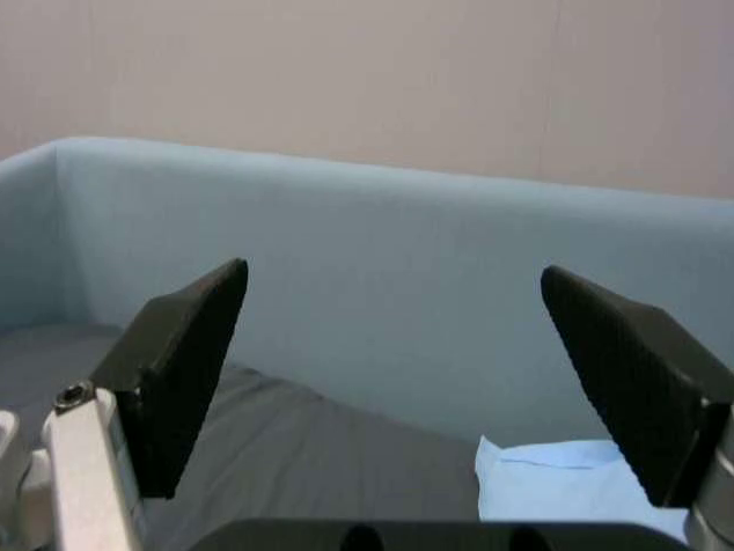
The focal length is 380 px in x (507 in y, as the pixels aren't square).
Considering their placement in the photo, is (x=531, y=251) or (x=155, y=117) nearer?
(x=531, y=251)

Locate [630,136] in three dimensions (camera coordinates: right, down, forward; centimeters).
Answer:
(31.7, -12.6, 45.4)

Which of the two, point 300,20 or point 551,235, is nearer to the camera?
point 551,235

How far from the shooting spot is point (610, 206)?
0.362 metres

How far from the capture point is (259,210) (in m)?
0.473

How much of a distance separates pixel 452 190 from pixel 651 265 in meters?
0.192

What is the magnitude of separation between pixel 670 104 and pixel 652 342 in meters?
0.488

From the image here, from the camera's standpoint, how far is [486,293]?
411 mm

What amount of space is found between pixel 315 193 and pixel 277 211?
0.177 feet

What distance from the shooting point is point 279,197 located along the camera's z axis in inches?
18.26

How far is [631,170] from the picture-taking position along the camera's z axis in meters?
0.461

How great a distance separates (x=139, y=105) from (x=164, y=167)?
0.204 metres

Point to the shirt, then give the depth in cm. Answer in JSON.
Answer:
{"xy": [574, 490], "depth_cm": 37.3}

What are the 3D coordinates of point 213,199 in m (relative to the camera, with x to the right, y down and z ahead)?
(-0.203, -0.075, 0.493)

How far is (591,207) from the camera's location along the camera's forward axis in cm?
36.7

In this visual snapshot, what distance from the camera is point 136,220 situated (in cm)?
53.8

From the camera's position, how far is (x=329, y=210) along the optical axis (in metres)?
0.445
